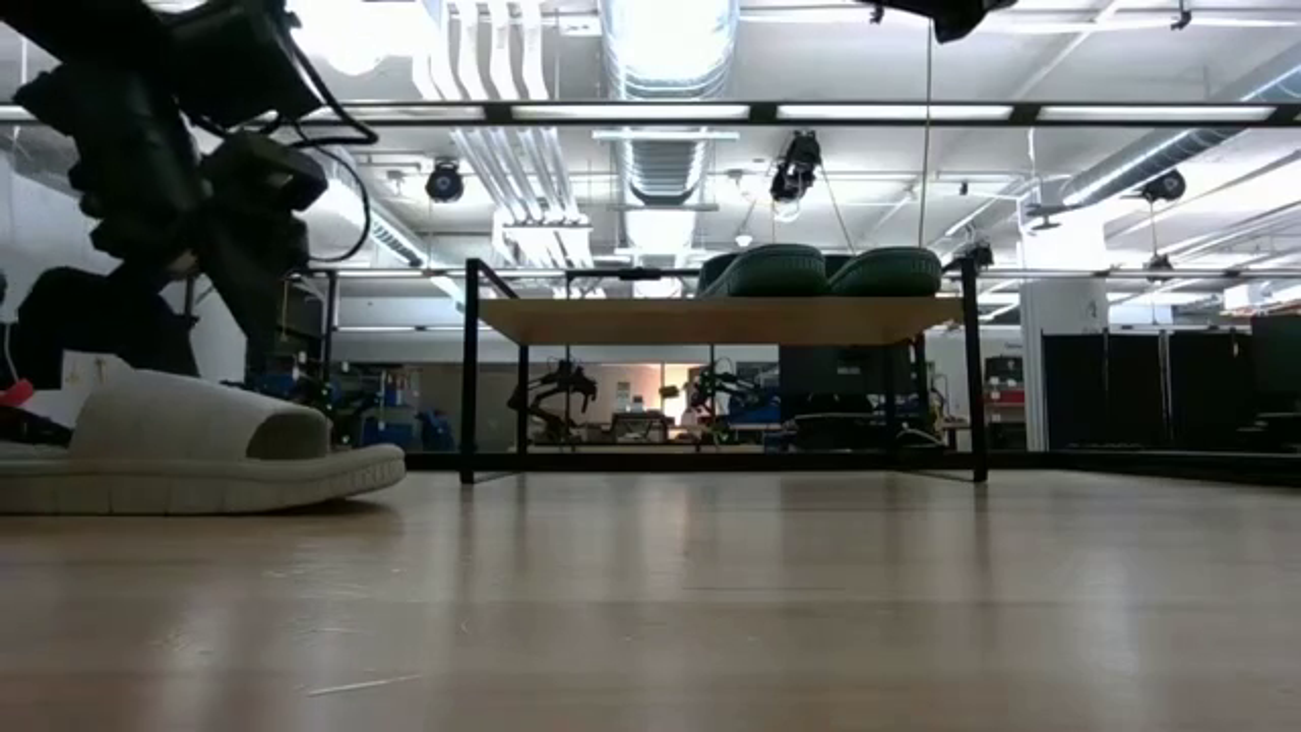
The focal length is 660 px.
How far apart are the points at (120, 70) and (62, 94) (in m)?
0.036
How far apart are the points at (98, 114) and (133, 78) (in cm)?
3.1
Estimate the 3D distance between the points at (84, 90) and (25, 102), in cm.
4.6
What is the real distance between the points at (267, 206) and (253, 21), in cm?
11.7
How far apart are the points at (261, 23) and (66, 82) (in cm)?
11.2
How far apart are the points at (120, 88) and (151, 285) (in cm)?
11.0
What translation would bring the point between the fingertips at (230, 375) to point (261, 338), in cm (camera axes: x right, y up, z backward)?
2.4, 1.9, 1.2
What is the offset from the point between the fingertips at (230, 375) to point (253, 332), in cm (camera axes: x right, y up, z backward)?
2.1, 2.2, 1.5
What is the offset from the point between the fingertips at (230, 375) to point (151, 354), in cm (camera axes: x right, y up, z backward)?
-4.5, 1.1, -0.3
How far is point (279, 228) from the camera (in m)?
0.368
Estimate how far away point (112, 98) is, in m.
0.367
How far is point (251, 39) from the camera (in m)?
0.379
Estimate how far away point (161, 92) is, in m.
0.387
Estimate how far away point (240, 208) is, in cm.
34.1
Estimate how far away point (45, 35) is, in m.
0.373
